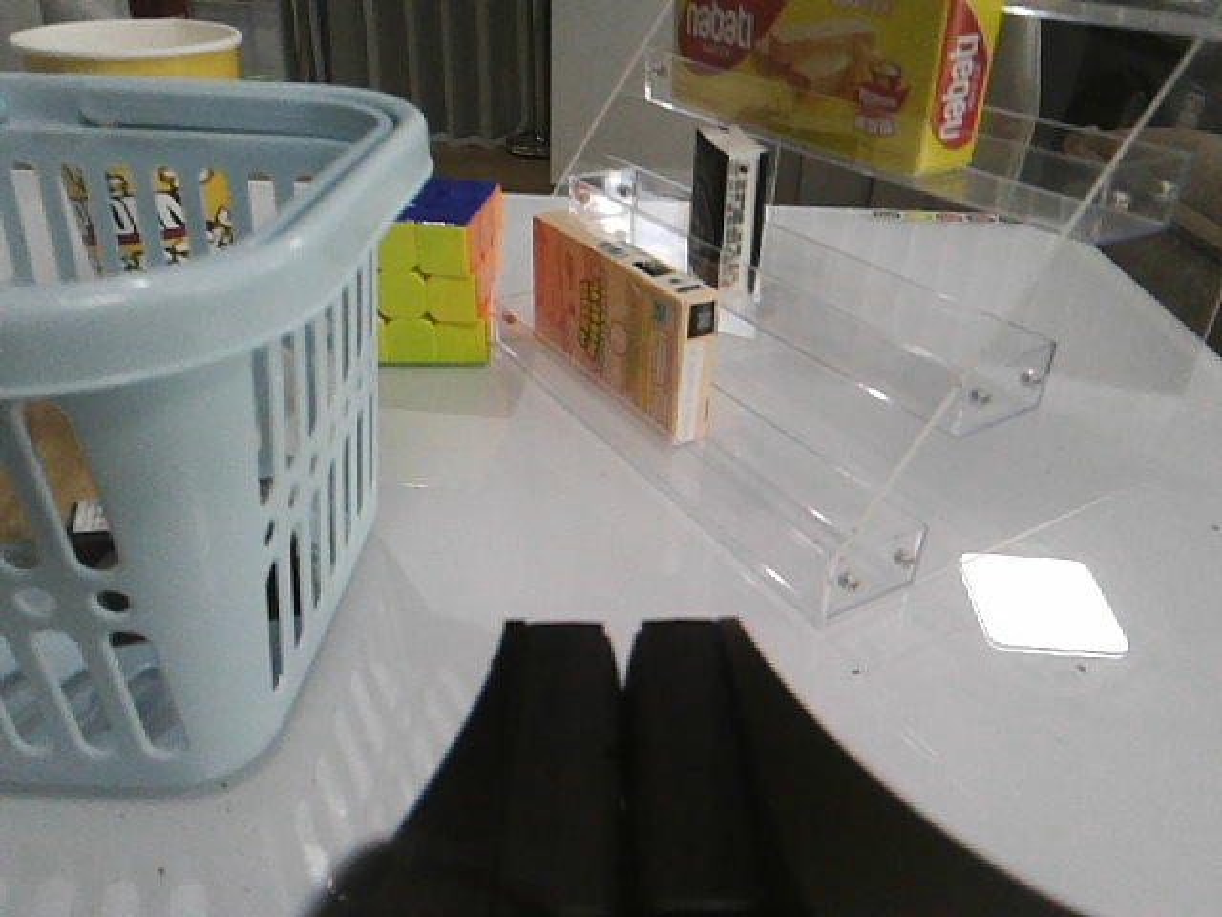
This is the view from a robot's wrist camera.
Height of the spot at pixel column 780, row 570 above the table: 0.0 centimetres.
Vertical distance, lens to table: 25.6 centimetres.
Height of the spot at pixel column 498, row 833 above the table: 19.0 centimetres.
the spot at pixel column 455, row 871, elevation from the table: 19.2 centimetres.
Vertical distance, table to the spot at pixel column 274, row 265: 18.1 centimetres.
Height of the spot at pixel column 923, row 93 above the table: 18.2 centimetres.
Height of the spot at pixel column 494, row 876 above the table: 19.2 centimetres.
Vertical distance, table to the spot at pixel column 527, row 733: 18.6 centimetres.
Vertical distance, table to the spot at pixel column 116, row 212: 13.6 centimetres.
